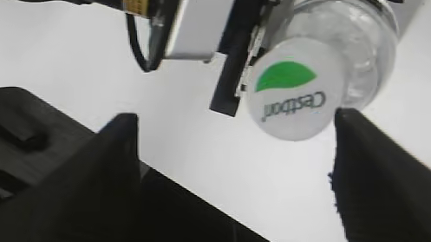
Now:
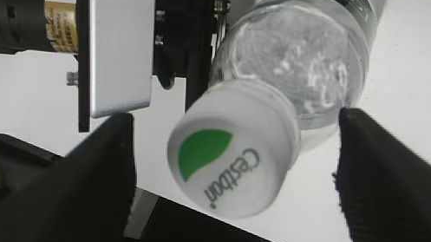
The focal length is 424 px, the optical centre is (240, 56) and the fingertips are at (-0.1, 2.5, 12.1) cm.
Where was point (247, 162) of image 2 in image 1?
[313, 101]
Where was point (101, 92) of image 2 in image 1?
[181, 37]
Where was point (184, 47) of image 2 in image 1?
[240, 22]
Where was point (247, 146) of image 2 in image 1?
[321, 89]
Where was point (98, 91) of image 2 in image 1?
[179, 36]
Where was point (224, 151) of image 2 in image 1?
[300, 85]
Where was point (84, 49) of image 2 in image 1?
out of view
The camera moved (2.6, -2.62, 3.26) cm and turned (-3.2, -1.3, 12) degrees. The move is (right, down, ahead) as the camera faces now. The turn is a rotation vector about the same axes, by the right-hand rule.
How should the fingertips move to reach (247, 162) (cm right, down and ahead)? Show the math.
In image 1: (313, 101)
Lens distortion: small
Corrected for the turn = (313, 101) rotated by (3.2, 1.3, -12) degrees = (328, 60)
Disparity in y = 60 - 162 = -102 px
Pixels from centre = 60 - 56 = 4 px
Depth = (focal length * move down - pixels from centre * move ahead) / disparity = (424 * (-2.62) - 4 * 3.26) / (-102) = (-1110.88 - 13.04) / (-102) = -1123.92 / (-102) = 11.0 cm
Right of the camera = (x - centre x) * depth / focal length = (247 - 240) * 11.0 / 424 = 0.2 cm
Down from the camera = (y - centre y) * depth / focal length = (162 - 56) * 11.0 / 424 = 2.8 cm
From the fingertips = (right, down, depth) - fingertips = (0.2, 2.8, 11.0) - (-0.1, 2.5, 12.1) = (0.3, 0.3, -1.1) cm
Between the fingers? yes
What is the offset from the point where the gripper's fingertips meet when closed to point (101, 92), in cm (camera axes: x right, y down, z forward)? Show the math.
In image 1: (181, 37)
Lens distortion: small
Corrected for the turn = (181, 37) rotated by (3.2, 1.3, -12) degrees = (185, 25)
Disparity in x = 185 - 101 = 84 px
Pixels from centre = 185 - 240 = -55 px
Depth = (focal length * move right - pixels from centre * move ahead) / disparity = (424 * 2.6 - (-55) * 3.26) / 84 = (1102.4 - (-179.3)) / 84 = 1281.7 / 84 = 15.3 cm
Right of the camera = (x - centre x) * depth / focal length = (101 - 240) * 15.3 / 424 = -5.0 cm
Down from the camera = (y - centre y) * depth / focal length = (92 - 56) * 15.3 / 424 = 1.3 cm
From the fingertips = (right, down, depth) - fingertips = (-5.0, 1.3, 15.3) - (-0.1, 2.5, 12.1) = (-4.9, -1.2, 3.2) cm
Between the fingers? no
